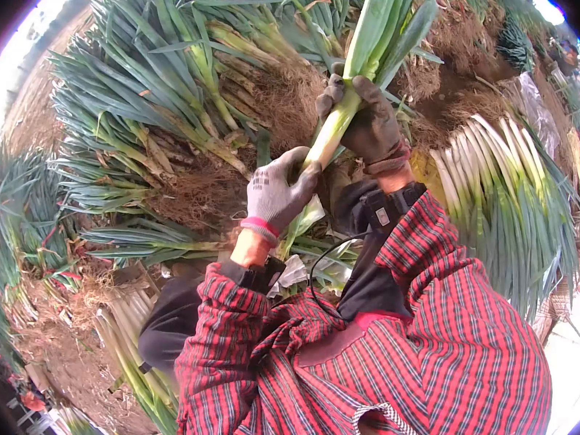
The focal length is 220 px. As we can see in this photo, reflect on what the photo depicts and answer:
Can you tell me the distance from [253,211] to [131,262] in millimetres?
867

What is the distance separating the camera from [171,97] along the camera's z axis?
527 millimetres

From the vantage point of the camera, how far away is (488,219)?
0.62 m

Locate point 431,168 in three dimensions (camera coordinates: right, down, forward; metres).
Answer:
(0.580, -0.212, 0.773)

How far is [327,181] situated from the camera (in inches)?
31.40

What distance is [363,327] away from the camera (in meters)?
0.27

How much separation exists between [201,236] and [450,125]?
109.3 centimetres

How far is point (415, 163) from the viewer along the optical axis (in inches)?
30.77

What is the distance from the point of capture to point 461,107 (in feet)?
2.09

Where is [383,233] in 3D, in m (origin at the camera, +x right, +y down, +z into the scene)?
(0.136, 0.023, 0.303)

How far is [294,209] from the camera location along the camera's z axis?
0.920 ft

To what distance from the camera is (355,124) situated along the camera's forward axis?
0.960ft

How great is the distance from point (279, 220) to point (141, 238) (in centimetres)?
76.3

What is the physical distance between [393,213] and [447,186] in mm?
646

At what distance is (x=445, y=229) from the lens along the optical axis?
26.2 cm

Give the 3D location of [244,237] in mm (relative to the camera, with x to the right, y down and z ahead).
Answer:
(-61, 26, 292)

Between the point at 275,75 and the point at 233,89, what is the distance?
0.502ft
